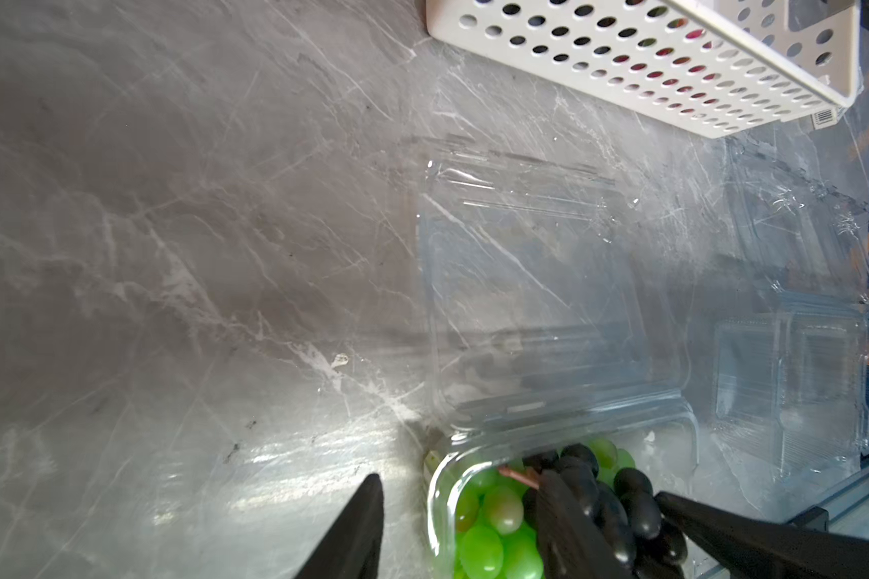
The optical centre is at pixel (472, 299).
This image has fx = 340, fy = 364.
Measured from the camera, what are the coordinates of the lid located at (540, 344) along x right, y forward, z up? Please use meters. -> [0.049, 0.218, -0.028]
